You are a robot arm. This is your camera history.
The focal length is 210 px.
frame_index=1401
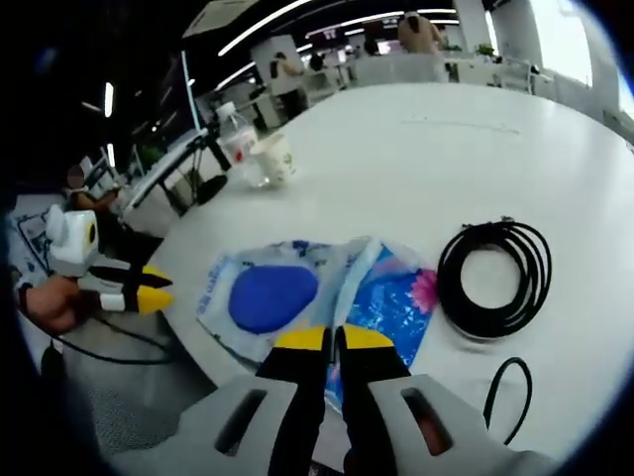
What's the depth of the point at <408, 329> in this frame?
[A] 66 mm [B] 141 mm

B

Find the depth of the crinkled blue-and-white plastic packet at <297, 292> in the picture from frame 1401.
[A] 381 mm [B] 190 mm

B

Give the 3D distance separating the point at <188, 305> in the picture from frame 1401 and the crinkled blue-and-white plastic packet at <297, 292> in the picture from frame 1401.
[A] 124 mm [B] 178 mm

B

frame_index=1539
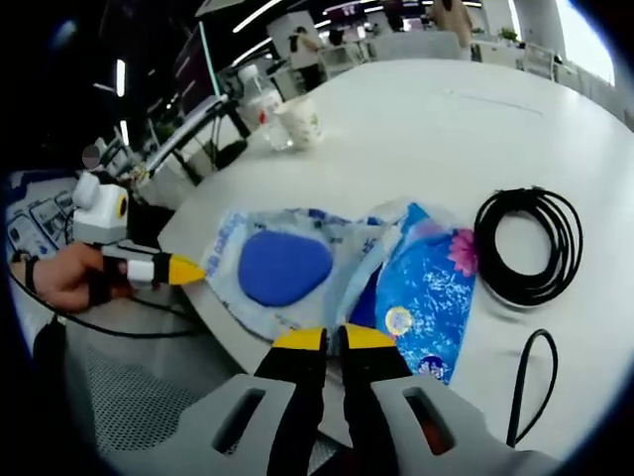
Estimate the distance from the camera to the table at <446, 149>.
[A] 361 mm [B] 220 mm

B

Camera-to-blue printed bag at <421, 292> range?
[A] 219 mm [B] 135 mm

B

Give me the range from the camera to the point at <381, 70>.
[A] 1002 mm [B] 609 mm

B

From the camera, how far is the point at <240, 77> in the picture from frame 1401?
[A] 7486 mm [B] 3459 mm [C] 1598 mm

B

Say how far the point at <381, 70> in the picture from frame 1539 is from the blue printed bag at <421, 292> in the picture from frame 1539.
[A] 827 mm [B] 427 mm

A

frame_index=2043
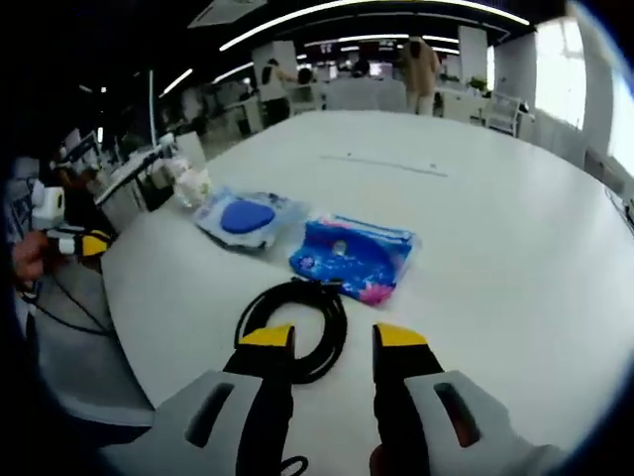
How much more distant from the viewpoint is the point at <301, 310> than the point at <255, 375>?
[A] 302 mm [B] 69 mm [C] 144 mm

C

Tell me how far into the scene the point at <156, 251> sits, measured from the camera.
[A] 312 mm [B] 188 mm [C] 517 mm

A

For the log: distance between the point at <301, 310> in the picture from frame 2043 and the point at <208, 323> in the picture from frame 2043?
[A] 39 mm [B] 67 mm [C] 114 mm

C

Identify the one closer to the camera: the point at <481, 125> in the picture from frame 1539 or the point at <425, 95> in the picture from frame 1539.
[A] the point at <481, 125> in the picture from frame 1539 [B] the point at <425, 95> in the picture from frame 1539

A

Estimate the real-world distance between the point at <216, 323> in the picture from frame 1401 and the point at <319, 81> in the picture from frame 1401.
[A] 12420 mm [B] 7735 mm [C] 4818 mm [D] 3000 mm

D

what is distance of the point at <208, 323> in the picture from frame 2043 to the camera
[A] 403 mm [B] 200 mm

B

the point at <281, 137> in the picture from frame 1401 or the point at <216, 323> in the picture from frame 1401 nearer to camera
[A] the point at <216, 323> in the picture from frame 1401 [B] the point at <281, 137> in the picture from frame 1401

A

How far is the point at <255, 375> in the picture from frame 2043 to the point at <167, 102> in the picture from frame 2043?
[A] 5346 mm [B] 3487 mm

A

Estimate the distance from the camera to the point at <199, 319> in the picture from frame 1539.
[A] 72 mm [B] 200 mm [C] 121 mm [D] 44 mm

B

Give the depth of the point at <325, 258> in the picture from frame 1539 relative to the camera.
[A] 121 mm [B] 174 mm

B

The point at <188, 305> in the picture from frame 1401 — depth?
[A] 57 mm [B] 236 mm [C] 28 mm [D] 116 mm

B

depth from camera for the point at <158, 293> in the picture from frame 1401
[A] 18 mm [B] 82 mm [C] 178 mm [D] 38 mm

C

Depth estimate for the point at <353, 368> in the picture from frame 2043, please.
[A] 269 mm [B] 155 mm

B

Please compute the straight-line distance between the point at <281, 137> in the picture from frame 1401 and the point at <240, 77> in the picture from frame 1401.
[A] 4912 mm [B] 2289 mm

A

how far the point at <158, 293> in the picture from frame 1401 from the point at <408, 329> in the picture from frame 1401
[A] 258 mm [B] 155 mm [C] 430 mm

A

